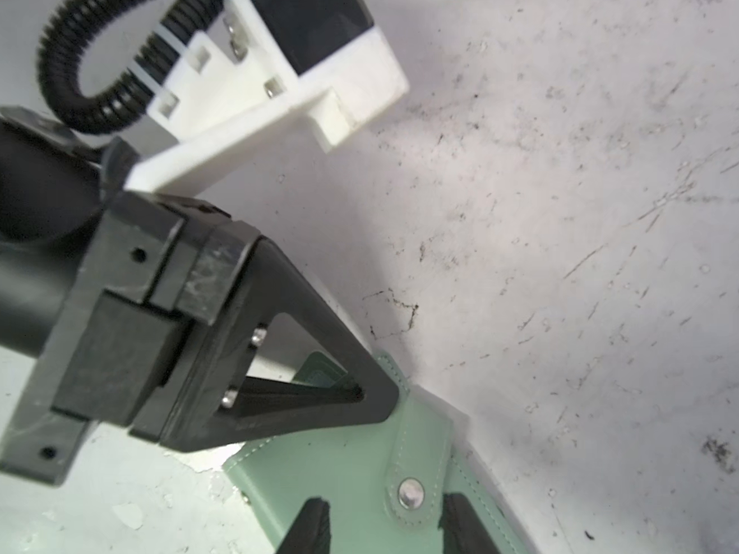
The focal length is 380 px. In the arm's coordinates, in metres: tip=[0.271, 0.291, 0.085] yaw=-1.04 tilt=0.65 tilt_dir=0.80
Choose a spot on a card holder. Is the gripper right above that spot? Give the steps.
Card holder: pixel (350, 468)
Where the gripper would land: (413, 458)
Gap right in the image ~ -0.025 m
Gap up in the image ~ -0.003 m
Image right, in the arm's axes = (cos(yaw), sin(yaw)) = (cos(-1.04), sin(-1.04)) = (0.506, -0.862)
Image up, in the arm's axes = (-sin(yaw), cos(yaw)) = (0.862, 0.506)
Move = gap right * image right + gap up * image up = -0.025 * (0.506, -0.862) + (-0.003) * (0.862, 0.506) = (-0.015, 0.020) m
New position = tip + move = (0.271, 0.291) + (-0.015, 0.020) = (0.256, 0.311) m
Distance to move = sqrt((-0.015)**2 + 0.020**2) = 0.025 m
Lined up (within 0.02 m)? 0.025 >= 0.02, so no
